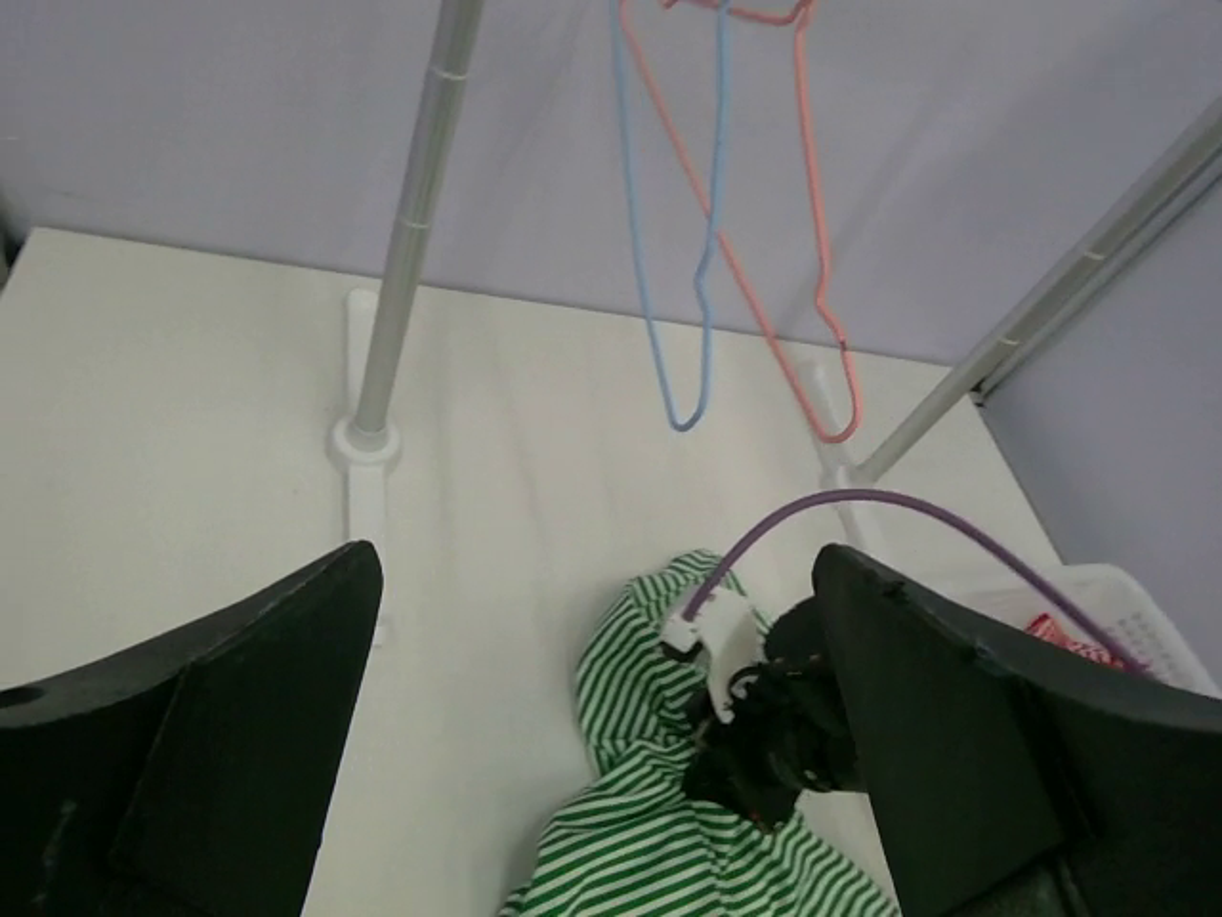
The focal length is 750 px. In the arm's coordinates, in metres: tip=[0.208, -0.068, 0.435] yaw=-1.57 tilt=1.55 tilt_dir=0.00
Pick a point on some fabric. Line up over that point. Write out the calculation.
Fabric: pixel (634, 849)
Going straight down, the gripper lands at: (381, 902)
Offset right in the picture ≈ 0.152 m
Offset up in the picture ≈ 0.033 m
Picture right, in the arm's axes = (cos(yaw), sin(yaw)) = (cos(-1.57), sin(-1.57)) = (0.001, -1.000)
Picture up, in the arm's axes = (-sin(yaw), cos(yaw)) = (1.000, 0.001)
Move = offset right × picture right + offset up × picture up = 0.152 × (0.001, -1.000) + 0.033 × (1.000, 0.001) = (0.033, -0.152) m
Target = tip + move = (0.208, -0.068) + (0.033, -0.152) = (0.241, -0.220) m
Length of the move = √(0.033² + (-0.152)²) = 0.156 m
Already lined up (within 0.02 m)? 0.156 ≥ 0.02, so no
